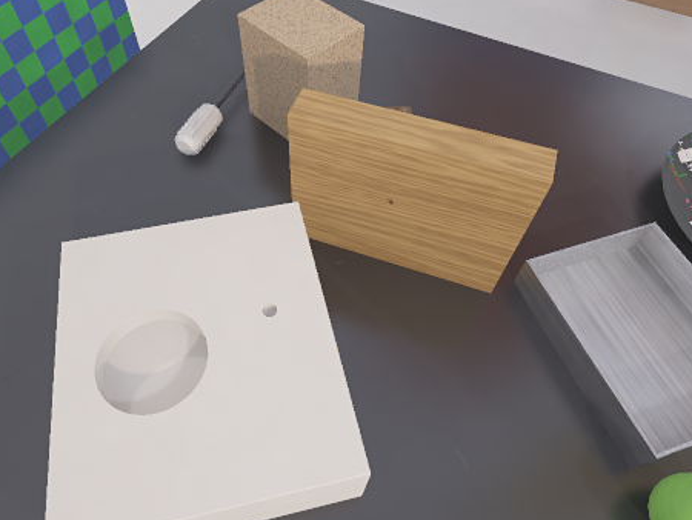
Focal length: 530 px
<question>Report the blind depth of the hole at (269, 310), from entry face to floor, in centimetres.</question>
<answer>0.4</answer>
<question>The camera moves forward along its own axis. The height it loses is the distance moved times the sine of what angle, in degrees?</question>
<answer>57</answer>
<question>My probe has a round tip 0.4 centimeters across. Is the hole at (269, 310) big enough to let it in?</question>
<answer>yes</answer>
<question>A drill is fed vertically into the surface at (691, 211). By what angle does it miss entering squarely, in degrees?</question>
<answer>22</answer>
